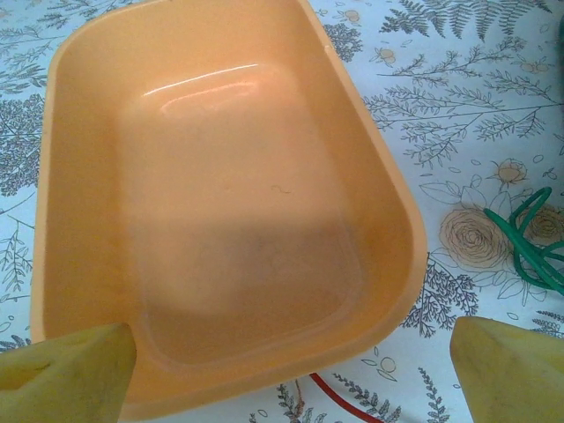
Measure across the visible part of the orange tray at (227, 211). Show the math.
Actual span ≈ 16.3 cm
Edge pixels: (35, 243), (383, 142)
Span in pixels = √((383 − 35)² + (243 − 142)²) = 362 px
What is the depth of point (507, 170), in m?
0.219
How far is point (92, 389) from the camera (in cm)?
7.7
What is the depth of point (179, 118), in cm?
25.7
